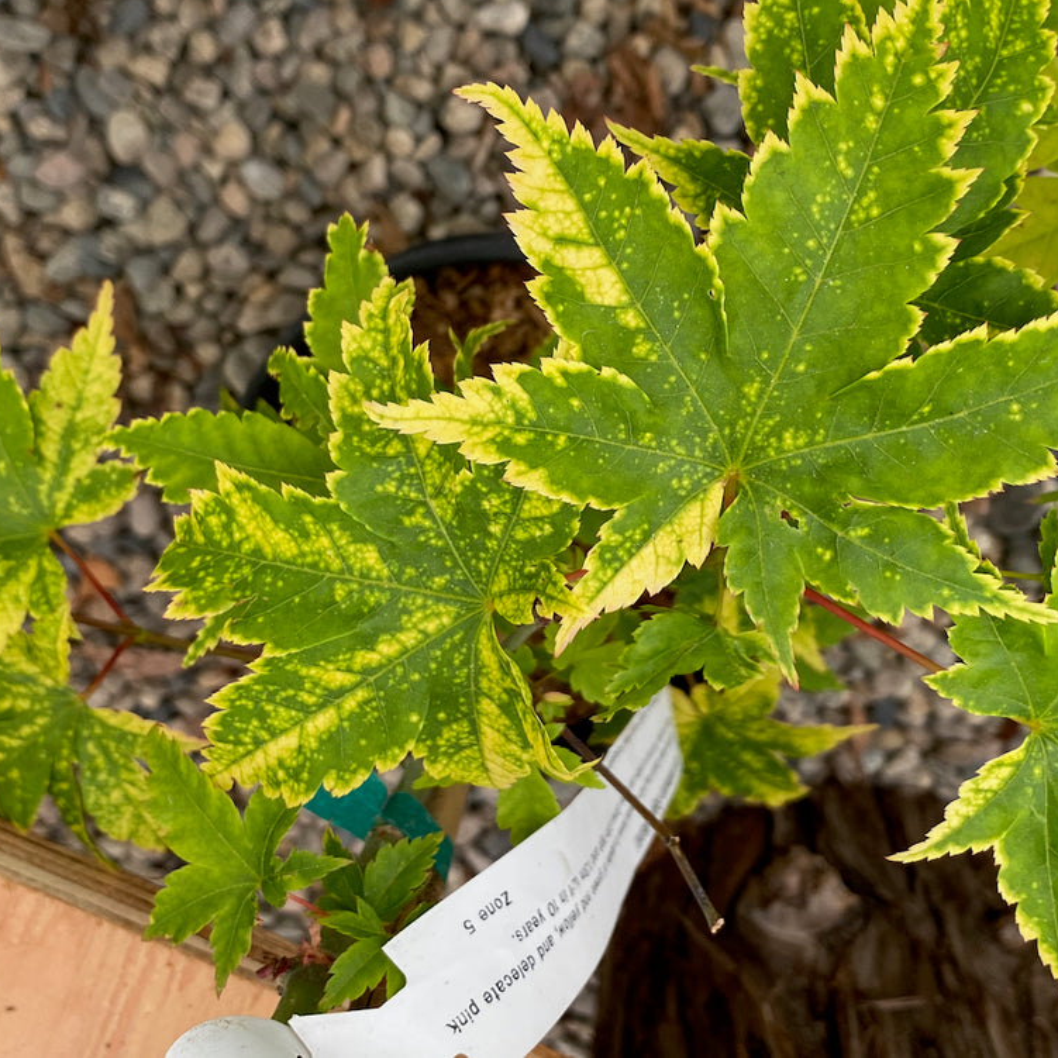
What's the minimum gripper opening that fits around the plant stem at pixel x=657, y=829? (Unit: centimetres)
0.2 cm.

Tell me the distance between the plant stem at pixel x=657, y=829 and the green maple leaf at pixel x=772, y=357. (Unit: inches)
3.0 in.

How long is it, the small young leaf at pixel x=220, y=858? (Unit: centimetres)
3.2 cm.

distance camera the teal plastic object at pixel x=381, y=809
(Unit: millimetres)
230 mm.

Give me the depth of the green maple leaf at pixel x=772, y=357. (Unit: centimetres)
17.7 cm.

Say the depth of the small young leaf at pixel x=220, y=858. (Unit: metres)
0.199 m.

